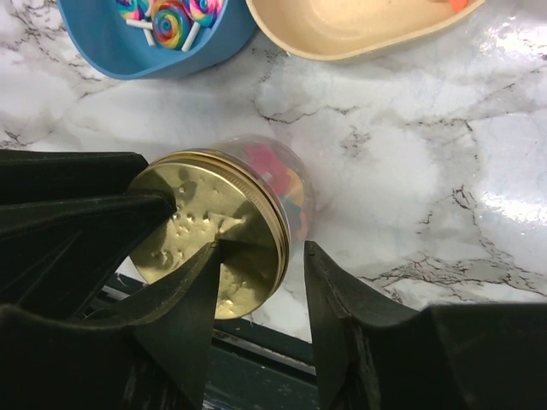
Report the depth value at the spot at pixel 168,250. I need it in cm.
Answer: approximately 15.7 cm
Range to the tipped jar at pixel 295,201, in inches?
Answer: approximately 6.6 in
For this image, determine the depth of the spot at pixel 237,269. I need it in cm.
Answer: approximately 14.8 cm
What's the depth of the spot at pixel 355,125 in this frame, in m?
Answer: approximately 0.177 m
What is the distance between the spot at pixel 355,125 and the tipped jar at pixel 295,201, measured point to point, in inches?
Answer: approximately 2.1 in
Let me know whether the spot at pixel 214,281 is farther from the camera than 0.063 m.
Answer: yes
